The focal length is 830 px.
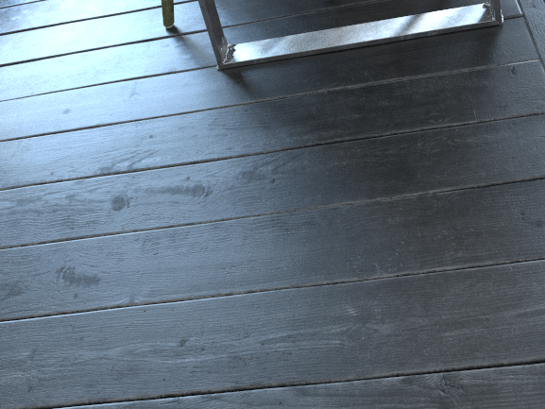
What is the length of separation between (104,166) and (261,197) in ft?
1.19

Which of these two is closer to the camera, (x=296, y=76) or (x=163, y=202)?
(x=163, y=202)

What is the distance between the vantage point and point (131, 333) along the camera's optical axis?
4.19 feet

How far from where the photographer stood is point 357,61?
5.60ft

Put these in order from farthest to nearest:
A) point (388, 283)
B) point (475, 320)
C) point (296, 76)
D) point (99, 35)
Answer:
point (99, 35)
point (296, 76)
point (388, 283)
point (475, 320)

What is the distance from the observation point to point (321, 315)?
1.21m

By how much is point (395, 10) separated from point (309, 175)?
57 centimetres

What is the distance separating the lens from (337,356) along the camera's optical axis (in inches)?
45.5

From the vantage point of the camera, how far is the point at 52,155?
1.70 meters

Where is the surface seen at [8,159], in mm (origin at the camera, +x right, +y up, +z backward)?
(-546, 95, -1727)

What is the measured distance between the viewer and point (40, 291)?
1395 mm

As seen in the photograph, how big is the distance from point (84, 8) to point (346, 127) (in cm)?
103

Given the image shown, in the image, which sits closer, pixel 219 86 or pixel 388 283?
pixel 388 283

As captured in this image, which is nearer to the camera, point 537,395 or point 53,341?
point 537,395

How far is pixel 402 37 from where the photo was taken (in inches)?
67.8

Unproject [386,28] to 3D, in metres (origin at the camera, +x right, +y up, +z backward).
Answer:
(0.25, 0.38, -1.76)

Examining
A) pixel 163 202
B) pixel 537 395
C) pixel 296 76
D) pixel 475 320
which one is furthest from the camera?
pixel 296 76

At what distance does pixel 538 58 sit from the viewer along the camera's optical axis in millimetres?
1569

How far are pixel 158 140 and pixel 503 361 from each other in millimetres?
837

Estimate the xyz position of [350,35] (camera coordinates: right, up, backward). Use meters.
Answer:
(0.17, 0.36, -1.77)

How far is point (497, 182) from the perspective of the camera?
1336 millimetres

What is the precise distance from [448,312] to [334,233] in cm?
24

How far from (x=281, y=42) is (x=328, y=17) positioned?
147 millimetres
